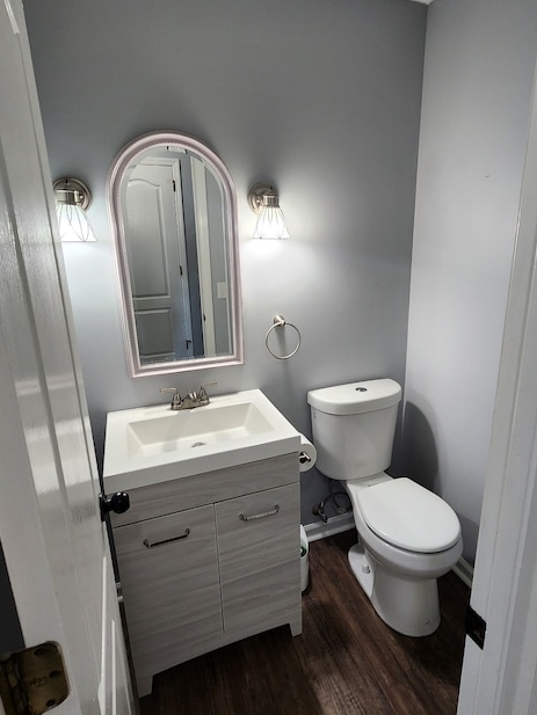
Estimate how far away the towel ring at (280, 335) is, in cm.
177.1
